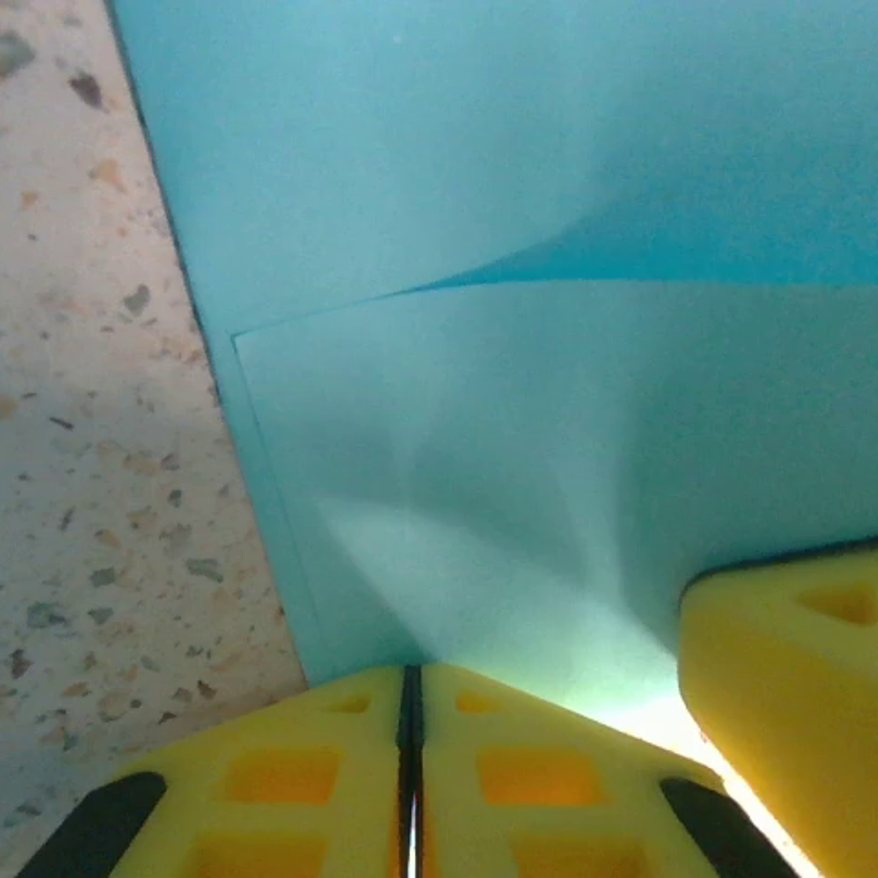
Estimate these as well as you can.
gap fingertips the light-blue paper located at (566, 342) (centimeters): 5.1
